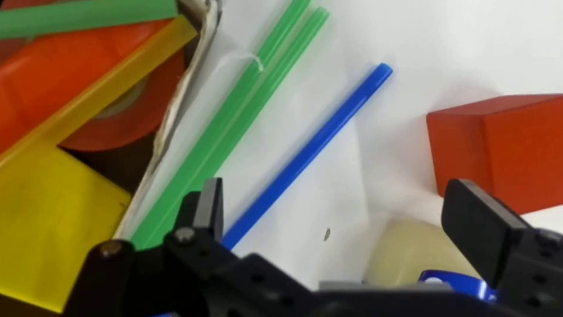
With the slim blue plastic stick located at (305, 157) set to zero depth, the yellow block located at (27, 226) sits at -73mm.
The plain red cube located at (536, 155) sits 190mm from the camera.
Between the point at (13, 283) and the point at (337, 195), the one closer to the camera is the point at (13, 283).
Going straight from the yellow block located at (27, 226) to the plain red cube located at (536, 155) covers 217mm.
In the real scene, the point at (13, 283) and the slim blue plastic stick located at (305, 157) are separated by 145mm, point to point.
